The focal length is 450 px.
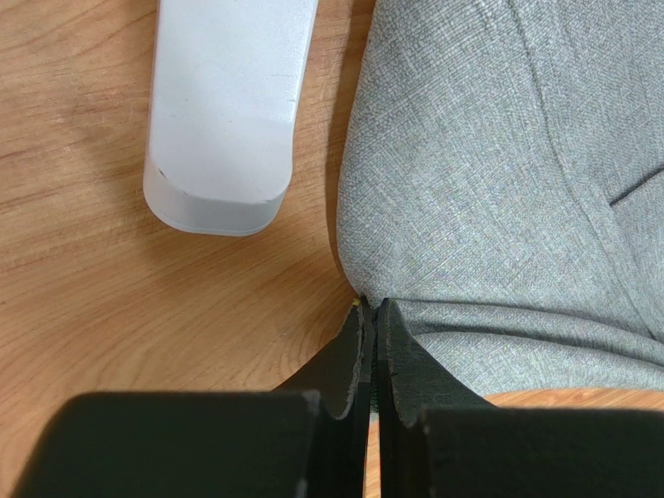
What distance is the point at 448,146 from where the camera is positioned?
13.5 cm

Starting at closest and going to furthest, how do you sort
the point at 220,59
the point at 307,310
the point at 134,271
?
the point at 220,59 < the point at 134,271 < the point at 307,310

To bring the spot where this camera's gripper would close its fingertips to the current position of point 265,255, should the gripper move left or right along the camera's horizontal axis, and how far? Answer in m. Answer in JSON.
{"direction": "left", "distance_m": 0.034}

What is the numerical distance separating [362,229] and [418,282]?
0.031 metres

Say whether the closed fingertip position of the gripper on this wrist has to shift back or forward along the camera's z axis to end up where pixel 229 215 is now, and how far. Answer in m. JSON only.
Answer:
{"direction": "back", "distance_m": 0.052}

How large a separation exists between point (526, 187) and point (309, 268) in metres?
0.080

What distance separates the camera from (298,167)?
0.126 meters

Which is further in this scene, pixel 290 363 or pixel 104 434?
pixel 290 363

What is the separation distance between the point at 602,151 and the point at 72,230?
169 mm

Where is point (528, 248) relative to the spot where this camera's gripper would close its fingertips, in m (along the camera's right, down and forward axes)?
(0.059, -0.021, 0.013)

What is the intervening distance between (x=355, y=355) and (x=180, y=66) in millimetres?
67

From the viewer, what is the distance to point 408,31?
0.117 m

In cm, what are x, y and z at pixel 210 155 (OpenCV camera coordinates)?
(-2.4, -1.9, 9.2)

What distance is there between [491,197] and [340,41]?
0.071 m

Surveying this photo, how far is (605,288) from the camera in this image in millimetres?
182

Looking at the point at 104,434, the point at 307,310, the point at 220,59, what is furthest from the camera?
the point at 307,310

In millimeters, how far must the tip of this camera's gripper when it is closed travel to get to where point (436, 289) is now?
25

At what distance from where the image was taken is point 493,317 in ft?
0.546

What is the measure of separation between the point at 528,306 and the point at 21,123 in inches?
6.68

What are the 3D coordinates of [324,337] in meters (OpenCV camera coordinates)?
(-0.002, 0.030, 0.153)

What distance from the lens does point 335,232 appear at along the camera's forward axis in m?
0.138

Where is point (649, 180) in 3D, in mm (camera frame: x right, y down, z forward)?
(127, -28, 167)

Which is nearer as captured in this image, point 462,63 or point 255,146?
point 255,146

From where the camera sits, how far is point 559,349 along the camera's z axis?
178mm

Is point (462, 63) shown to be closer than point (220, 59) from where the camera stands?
No

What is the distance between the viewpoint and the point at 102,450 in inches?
1.27

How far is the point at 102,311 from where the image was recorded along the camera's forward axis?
5.01 inches
